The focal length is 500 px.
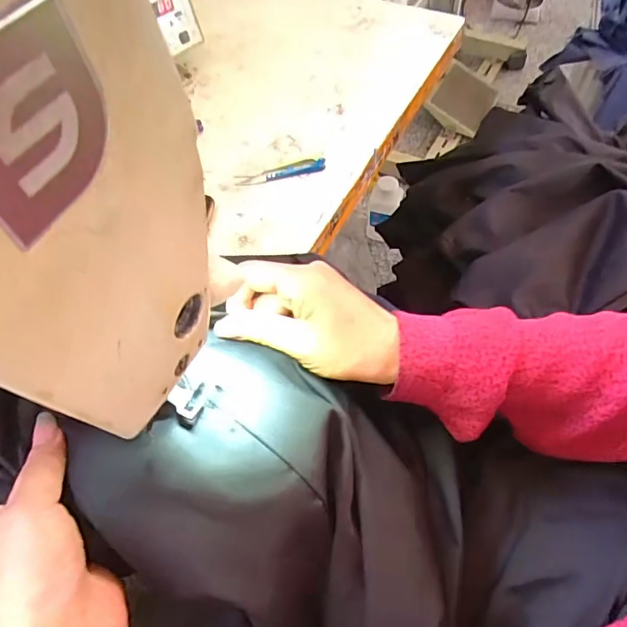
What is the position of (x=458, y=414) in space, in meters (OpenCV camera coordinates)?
(0.100, 0.070, 0.342)

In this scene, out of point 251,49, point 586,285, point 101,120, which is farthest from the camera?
point 251,49

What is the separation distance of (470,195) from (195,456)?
2.181ft

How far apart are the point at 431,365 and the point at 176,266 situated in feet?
0.65

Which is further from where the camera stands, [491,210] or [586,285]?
[491,210]

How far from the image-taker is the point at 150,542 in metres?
0.24

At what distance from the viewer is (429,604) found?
28.3cm

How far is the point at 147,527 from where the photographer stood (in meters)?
0.24

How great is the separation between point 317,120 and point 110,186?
53.7cm

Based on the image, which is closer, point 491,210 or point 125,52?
point 125,52

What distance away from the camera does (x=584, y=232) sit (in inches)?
26.17

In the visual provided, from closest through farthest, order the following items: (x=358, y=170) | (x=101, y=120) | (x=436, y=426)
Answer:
(x=101, y=120), (x=436, y=426), (x=358, y=170)

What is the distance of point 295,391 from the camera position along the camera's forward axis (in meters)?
0.29

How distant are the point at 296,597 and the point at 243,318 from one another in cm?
16.1

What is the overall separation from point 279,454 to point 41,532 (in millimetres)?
115

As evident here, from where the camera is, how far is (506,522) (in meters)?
0.40

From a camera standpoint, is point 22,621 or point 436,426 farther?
point 436,426

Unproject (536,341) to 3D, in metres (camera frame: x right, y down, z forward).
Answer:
(0.144, 0.018, 0.322)

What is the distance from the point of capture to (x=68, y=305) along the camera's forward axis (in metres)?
0.12

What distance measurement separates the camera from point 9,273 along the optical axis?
10.4 centimetres

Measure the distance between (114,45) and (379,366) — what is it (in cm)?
24.0

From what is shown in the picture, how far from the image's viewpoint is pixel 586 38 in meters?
1.24

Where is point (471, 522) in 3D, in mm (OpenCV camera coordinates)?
(131, 173, 410)
